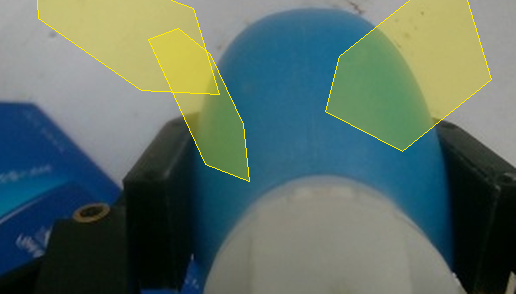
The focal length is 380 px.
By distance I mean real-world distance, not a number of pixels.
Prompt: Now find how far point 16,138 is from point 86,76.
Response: 0.082 m

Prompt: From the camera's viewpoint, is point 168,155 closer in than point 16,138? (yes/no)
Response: yes

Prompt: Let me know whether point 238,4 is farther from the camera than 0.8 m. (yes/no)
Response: no

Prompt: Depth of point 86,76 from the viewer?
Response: 0.332 m

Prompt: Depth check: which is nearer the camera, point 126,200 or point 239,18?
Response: point 126,200

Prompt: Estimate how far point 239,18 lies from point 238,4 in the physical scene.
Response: 0.012 m

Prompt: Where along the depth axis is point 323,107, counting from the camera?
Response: 0.077 m

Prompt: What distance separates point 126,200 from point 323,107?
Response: 0.043 m

